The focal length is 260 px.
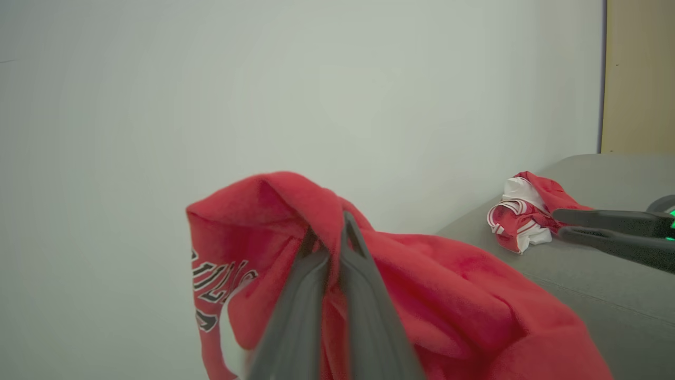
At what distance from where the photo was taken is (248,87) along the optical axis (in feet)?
1.537

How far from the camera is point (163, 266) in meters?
0.425

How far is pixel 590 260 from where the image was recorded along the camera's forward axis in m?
0.434

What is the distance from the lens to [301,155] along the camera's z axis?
534mm

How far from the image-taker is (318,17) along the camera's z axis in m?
0.521

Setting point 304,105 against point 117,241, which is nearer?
point 117,241

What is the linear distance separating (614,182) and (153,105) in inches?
46.04

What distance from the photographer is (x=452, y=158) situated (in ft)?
2.548

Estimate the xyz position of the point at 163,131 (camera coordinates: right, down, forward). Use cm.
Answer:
(-28.0, -8.3, 40.8)

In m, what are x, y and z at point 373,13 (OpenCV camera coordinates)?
(0.083, -0.390, 0.585)

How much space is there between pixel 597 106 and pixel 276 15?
1794 mm

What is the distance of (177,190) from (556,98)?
148.7cm

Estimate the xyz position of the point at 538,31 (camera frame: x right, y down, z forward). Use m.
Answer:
(0.796, -0.602, 0.980)

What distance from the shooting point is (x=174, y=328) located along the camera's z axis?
0.440m

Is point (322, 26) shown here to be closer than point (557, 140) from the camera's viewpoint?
Yes

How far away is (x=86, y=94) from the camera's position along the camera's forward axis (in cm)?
35.2

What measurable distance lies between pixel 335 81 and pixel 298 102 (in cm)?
10.1

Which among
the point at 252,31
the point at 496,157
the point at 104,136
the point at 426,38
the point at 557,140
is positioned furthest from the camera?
the point at 557,140

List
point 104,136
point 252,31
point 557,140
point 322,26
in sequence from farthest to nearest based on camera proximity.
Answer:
point 557,140 > point 322,26 > point 252,31 > point 104,136

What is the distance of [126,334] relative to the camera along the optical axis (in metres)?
0.403

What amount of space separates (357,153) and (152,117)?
0.398 m

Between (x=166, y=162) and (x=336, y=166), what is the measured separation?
0.322m

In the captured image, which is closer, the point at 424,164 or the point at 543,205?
the point at 543,205
